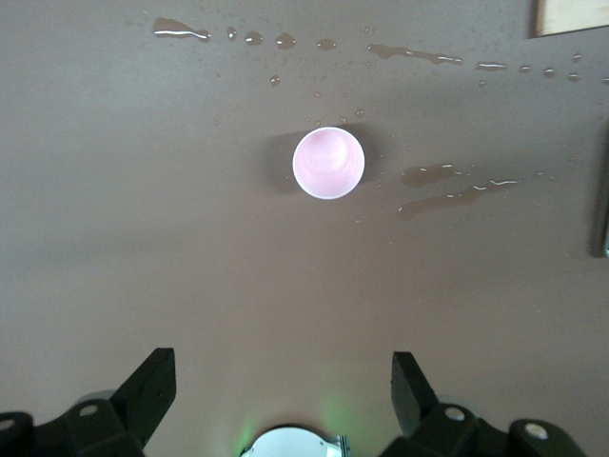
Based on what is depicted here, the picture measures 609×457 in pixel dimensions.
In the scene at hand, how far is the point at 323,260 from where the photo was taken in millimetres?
530

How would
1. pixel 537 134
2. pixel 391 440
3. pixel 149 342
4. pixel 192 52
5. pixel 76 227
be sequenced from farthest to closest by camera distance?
pixel 391 440 > pixel 149 342 > pixel 76 227 > pixel 537 134 > pixel 192 52

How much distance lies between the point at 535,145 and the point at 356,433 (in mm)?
554

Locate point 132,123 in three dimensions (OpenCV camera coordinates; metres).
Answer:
(-0.217, -0.136, 0.455)

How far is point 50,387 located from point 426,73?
0.755 metres

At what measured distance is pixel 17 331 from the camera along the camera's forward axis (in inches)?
22.68

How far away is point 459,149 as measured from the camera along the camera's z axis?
469 millimetres

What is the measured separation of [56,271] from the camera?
535 mm

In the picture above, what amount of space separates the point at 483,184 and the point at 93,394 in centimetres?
70.6

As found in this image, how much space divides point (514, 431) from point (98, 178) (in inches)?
20.53

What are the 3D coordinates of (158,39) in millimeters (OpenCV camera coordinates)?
(-171, -221, 419)

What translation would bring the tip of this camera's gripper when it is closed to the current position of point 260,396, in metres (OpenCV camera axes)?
(-0.071, 0.219, 0.466)

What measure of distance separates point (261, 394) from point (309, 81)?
50.2cm

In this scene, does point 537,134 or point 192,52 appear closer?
point 192,52

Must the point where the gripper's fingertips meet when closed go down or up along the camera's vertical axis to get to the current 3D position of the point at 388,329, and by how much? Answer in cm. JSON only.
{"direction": "down", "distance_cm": 9.0}

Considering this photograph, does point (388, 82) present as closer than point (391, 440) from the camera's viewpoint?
Yes

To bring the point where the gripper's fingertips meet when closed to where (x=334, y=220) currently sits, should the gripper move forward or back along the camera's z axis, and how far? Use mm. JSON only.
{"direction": "forward", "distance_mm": 343}

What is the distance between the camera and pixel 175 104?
1.467 ft

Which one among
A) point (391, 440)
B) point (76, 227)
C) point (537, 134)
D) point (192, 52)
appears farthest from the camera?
point (391, 440)

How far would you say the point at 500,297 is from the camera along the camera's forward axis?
55.5 cm

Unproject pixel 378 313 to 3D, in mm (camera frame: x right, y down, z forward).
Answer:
(108, 124, 566)

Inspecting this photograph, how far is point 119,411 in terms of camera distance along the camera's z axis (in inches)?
4.53

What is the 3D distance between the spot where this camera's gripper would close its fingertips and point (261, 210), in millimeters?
353

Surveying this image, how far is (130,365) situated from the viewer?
1.980 ft

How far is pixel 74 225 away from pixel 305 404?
1.518 ft

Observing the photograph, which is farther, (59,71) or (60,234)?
(60,234)

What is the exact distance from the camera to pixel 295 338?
1.912ft
